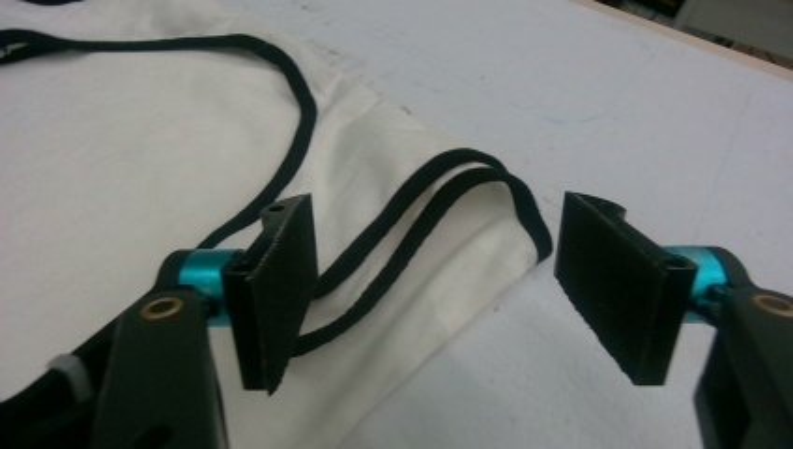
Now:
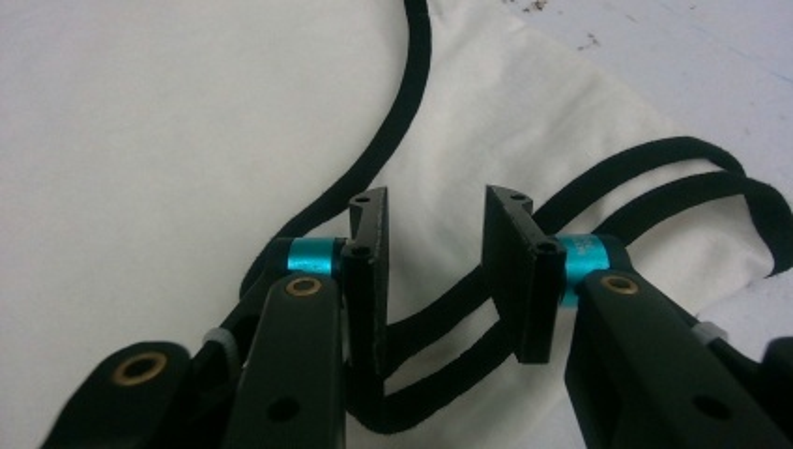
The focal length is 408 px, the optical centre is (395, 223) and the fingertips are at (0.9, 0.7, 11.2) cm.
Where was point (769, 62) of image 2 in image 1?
[540, 110]
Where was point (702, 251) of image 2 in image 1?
[499, 243]
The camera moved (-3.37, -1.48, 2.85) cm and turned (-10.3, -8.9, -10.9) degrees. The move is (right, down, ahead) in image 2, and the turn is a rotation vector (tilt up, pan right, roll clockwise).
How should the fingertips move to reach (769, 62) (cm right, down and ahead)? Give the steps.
In image 1: (540, 110)
Lens distortion: small
With the camera's turn undone = (540, 110) rotated by (10.3, 8.9, 10.9) degrees = (659, 55)
Parallax in x = 659 - 769 = -110 px
Pixels from centre = 659 - 395 = 264 px
Depth = (focal length * move right - pixels from centre * move ahead) / parallax = (408 * (-3.37) - 264 * 2.85) / (-110) = (-1374.96 - 752.4) / (-110) = -2127.36 / (-110) = 19.3 cm
Right of the camera = (x - centre x) * depth / focal length = (769 - 395) * 19.3 / 408 = 17.7 cm
Down from the camera = (y - centre y) * depth / focal length = (62 - 223) * 19.3 / 408 = -7.6 cm
Offset = (right, down, depth) - fingertips = (17.7, -7.6, 19.3) - (0.9, 0.7, 11.2) = (16.8, -8.3, 8.1) cm
Between the fingers? no
